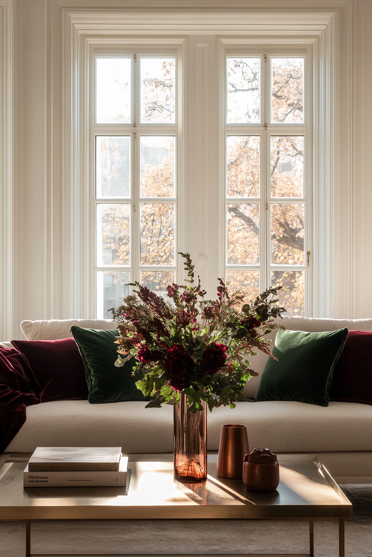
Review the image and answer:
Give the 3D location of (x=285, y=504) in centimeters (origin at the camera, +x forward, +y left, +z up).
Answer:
(146, -28, -62)

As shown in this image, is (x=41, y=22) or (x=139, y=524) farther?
(x=41, y=22)

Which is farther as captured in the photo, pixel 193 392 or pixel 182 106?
pixel 182 106

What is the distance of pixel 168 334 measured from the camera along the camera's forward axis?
1587 mm

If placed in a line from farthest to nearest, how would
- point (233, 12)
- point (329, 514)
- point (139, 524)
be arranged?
1. point (233, 12)
2. point (139, 524)
3. point (329, 514)

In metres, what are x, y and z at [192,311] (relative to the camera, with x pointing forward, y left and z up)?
(1.58, -0.02, -0.10)

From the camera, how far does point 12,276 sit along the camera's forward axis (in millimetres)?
3596

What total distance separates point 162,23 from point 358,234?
2.03 m

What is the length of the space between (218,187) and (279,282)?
828 mm

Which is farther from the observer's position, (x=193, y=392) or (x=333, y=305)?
(x=333, y=305)

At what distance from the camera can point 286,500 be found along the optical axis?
4.90 feet

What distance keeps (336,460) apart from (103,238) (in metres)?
2.30

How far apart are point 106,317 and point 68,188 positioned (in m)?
0.96

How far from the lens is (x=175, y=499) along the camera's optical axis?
4.90 feet

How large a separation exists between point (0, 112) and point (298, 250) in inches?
91.3

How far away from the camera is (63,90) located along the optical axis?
3.71 metres

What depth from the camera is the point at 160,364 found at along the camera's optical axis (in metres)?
1.58

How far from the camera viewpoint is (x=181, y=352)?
1535 millimetres

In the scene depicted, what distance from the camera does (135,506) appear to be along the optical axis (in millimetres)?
1445

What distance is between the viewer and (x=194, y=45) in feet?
12.5

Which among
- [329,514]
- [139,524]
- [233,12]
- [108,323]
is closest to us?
[329,514]

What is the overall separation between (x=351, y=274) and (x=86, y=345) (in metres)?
1.96

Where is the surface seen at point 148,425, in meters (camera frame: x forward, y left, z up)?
(2.36, 0.17, -0.66)
